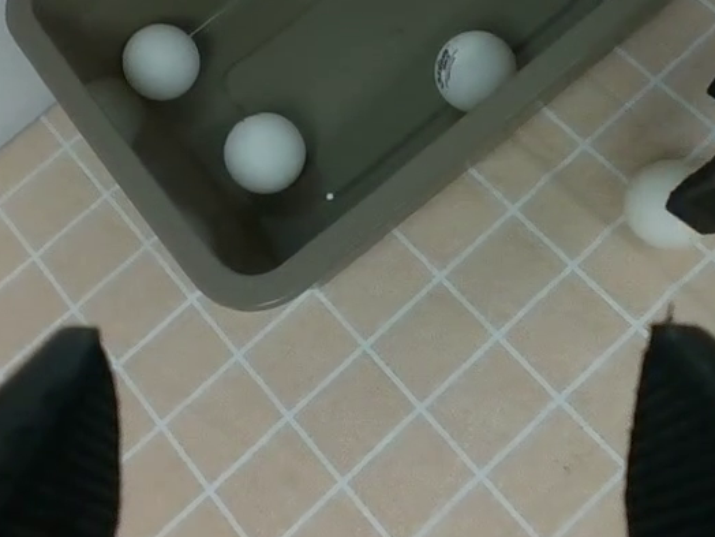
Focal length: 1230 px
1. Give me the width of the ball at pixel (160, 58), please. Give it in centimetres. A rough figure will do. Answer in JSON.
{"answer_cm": 4}
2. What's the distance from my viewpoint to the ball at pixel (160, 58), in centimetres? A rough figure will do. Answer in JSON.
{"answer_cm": 63}
